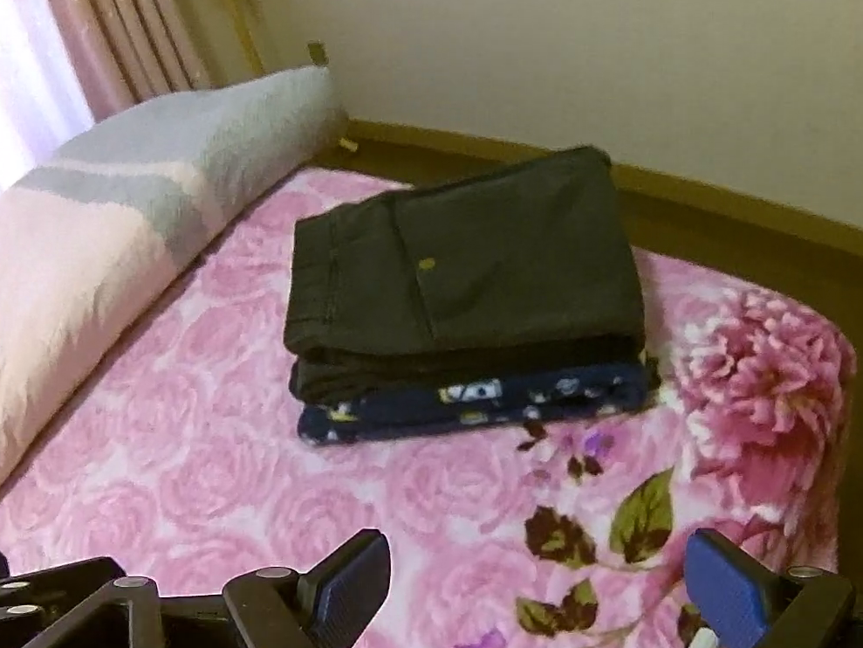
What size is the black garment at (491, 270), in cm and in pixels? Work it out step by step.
Actual size ≈ 30.9 cm
Edges: (290, 299), (631, 250)
Apparent size = √((631 - 290)² + (299 - 250)²) = 345 px
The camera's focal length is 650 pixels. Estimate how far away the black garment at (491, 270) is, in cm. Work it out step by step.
Distance from the camera = focal length · actual size / apparent size = 650 · 30.9 / 345 = 58.2 cm
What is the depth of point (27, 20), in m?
1.208
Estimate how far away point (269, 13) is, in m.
1.959
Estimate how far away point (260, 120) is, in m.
0.890
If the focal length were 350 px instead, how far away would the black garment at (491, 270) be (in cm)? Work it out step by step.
Distance from the camera = focal length · actual size / apparent size = 350 · 30.9 / 345 = 31.3 cm
